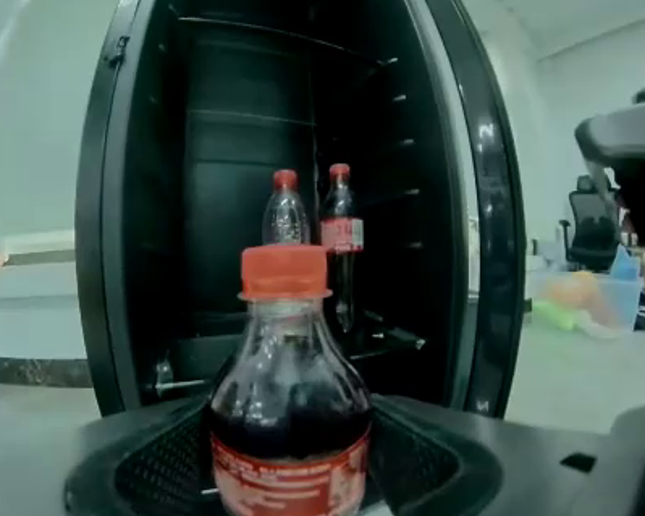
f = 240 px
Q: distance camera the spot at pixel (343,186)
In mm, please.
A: around 353 mm
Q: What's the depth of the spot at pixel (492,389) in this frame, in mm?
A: around 230 mm
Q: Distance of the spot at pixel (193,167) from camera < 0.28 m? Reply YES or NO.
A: NO
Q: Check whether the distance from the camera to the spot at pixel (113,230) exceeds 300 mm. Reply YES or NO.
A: NO
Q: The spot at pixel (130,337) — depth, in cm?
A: around 13.1 cm
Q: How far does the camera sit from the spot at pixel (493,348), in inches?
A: around 9.3 in
